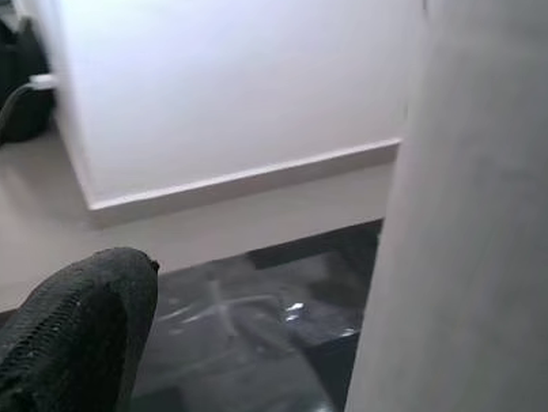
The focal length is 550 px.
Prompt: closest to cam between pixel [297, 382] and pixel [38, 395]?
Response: pixel [38, 395]

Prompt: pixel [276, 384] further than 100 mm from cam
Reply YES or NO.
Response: YES

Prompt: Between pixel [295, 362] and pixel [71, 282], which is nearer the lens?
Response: pixel [71, 282]

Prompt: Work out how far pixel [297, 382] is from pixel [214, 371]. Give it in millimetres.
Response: 34

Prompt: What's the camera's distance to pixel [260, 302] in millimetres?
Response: 260

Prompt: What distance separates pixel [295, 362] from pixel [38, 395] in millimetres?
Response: 181

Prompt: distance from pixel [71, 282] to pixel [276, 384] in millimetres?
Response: 157

